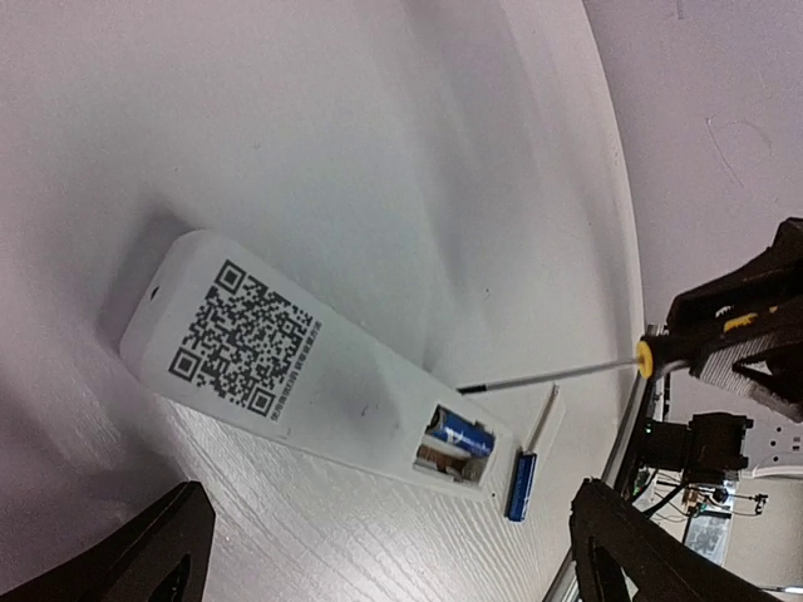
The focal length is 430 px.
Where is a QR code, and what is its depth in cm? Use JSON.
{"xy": [246, 345], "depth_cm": 8.4}
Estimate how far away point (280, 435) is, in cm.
9.0
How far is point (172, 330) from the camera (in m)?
0.07
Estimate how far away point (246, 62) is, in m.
0.10
